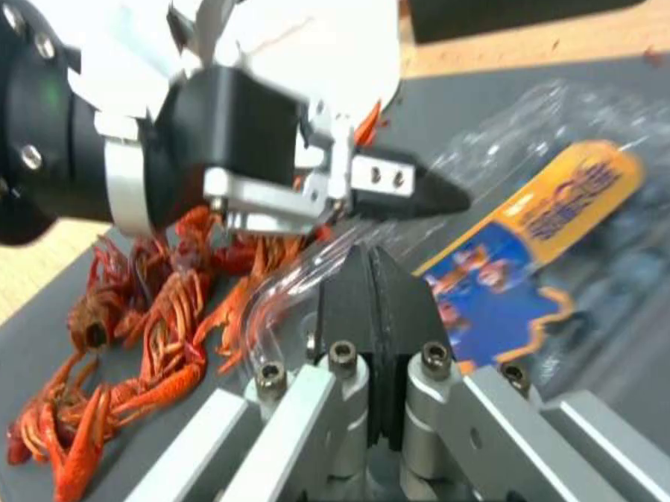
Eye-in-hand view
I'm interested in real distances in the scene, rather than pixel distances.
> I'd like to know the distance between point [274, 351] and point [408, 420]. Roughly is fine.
Roughly 5 inches in a straight line.
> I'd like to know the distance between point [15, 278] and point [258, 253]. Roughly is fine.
Roughly 13 inches in a straight line.
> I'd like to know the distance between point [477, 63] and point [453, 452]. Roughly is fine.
Roughly 13 inches in a straight line.
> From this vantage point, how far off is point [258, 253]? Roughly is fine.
It's 9 inches away.
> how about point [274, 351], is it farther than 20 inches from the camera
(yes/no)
No.
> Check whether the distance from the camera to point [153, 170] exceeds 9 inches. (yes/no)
No.
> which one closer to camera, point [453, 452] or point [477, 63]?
It looks like point [453, 452] is nearer.
